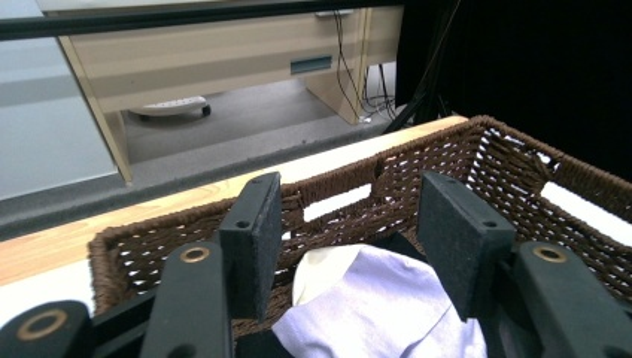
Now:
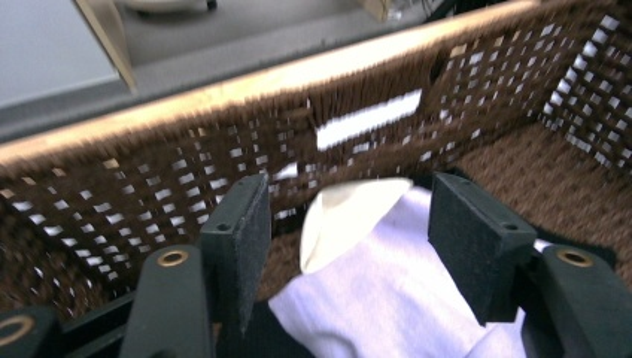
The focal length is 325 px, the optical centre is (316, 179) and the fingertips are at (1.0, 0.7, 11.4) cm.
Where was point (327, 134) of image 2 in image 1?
[310, 211]
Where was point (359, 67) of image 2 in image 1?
[329, 169]
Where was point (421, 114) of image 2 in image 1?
[372, 198]
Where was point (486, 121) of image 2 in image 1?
[421, 203]
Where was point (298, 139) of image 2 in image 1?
[292, 214]
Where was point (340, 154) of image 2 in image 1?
[319, 225]
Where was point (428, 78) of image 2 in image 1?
[373, 175]
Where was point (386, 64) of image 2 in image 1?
[345, 167]
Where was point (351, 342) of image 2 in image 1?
[329, 349]
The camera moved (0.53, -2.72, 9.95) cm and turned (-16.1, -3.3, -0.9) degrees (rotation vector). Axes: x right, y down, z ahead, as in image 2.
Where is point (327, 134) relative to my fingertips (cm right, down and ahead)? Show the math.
Same point in image 1: (310, 211)
Lens distortion: small
Corrected for the turn = (310, 211) rotated by (16.1, 3.3, 0.9) degrees = (329, 119)
Disparity in y = 119 − 134 = -15 px
Pixels from centre = 119 − 179 = -60 px
Depth = (focal length × move down − pixels from centre × move ahead) / disparity = (325 × (-2.72) − (-60) × 9.95) / (-15) = (-884 − (-597)) / (-15) = -287 / (-15) = 19.1 cm
Right of the camera = (x − centre x) × depth / focal length = (327 − 316) × 19.1 / 325 = 0.6 cm
Down from the camera = (y − centre y) × depth / focal length = (134 − 179) × 19.1 / 325 = -2.6 cm
Offset = (right, down, depth) − fingertips = (0.6, -2.6, 19.1) − (1.0, 0.7, 11.4) = (-0.4, -3.3, 7.7) cm
Is that point where the fingertips would close? no
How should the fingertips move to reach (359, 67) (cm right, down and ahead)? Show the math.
Same point in image 1: (329, 169)
Lens distortion: small
Corrected for the turn = (329, 169) rotated by (16.1, 3.3, 0.9) degrees = (350, 74)
Disparity in x = 350 − 359 = -9 px, too small to triangulate
Depth ≈ 17.6 cm
Right of the camera = (x − centre x) × depth / focal length = (359 − 316) × 17.6 / 325 = 2.3 cm
Down from the camera = (y − centre y) × depth / focal length = (67 − 179) × 17.6 / 325 = -6.1 cm
Offset = (right, down, depth) − fingertips = (2.3, -6.1, 17.6) − (1.0, 0.7, 11.4) = (1.3, -6.8, 6.2) cm
Is that point where the fingertips would close? no
